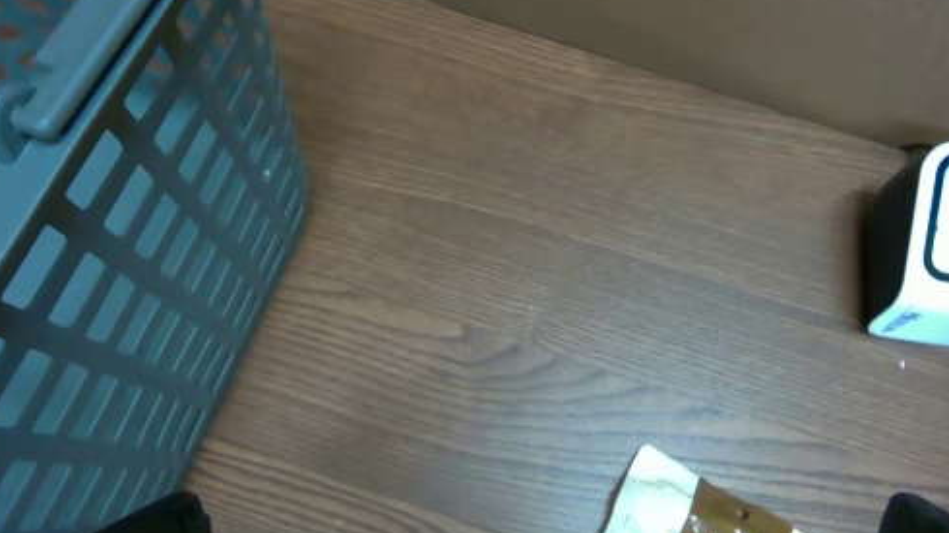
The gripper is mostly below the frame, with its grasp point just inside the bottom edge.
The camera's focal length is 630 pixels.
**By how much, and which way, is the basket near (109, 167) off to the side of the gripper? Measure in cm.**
My estimate is 14.3 centimetres to the left.

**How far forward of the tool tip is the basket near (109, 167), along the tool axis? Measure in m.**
About 0.138 metres, forward only.

